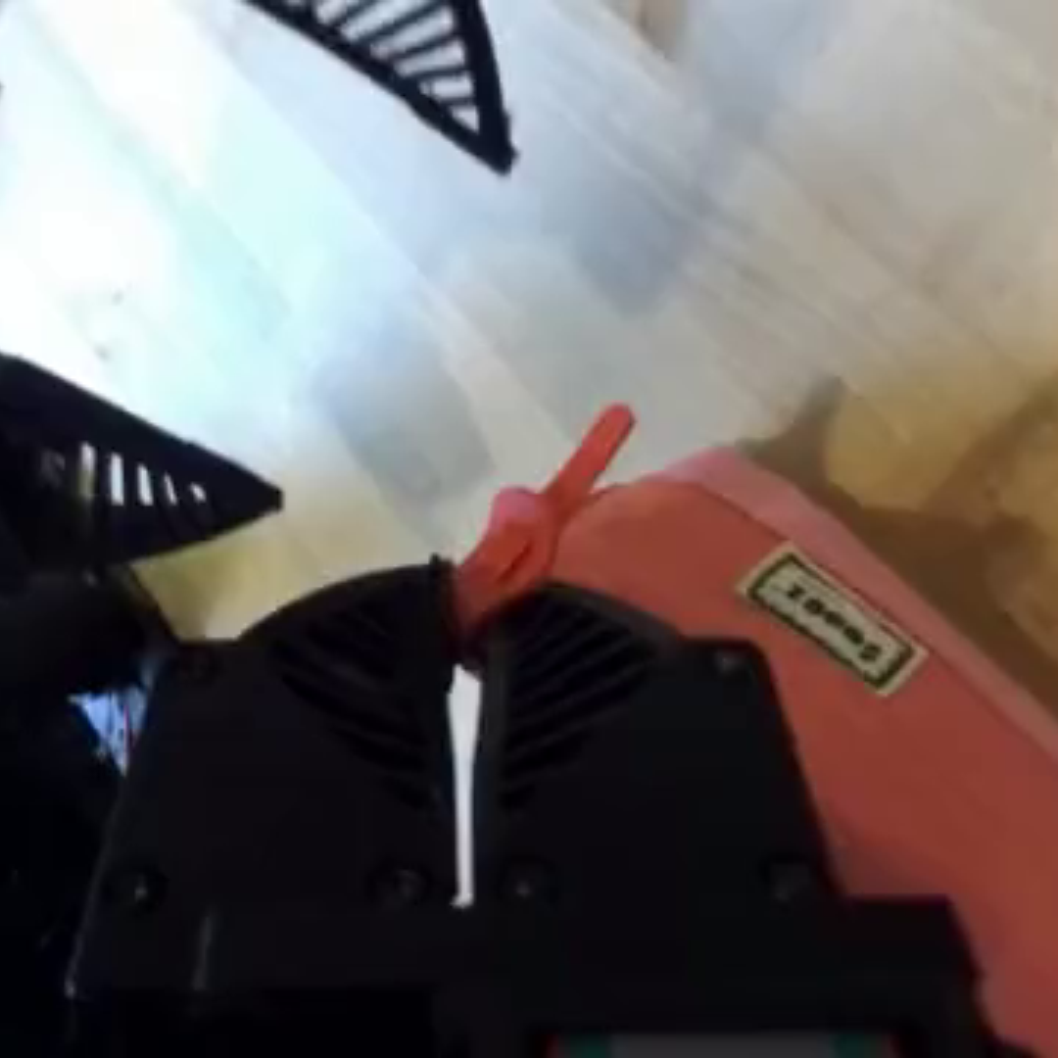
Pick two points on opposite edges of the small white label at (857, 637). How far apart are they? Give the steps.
Physical size ≈ 3.9 cm
Edge pixels: (760, 564), (910, 677)
Size in the image = √((910 − 760)² + (677 − 564)²) = 188 px
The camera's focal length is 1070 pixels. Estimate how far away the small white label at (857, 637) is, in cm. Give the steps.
Distance = focal length × physical size / size in the image = 1070 × 3.9 / 188 = 22.2 cm
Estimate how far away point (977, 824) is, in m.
0.221
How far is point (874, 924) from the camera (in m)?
0.103
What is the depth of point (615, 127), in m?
0.286
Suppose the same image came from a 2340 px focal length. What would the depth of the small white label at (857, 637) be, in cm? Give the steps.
Distance = focal length × physical size / size in the image = 2340 × 3.9 / 188 = 48.5 cm
